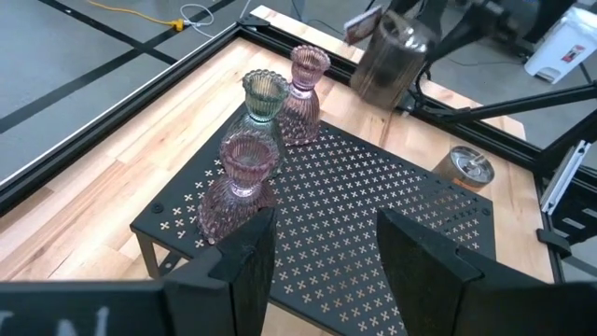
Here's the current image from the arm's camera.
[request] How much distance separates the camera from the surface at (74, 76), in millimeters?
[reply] 1658
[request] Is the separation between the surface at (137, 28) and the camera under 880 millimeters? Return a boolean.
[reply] False
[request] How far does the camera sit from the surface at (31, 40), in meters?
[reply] 1.748
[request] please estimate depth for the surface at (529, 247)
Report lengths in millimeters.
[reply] 514
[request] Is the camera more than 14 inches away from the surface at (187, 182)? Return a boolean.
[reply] False
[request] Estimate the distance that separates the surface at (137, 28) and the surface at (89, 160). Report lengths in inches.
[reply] 82.6
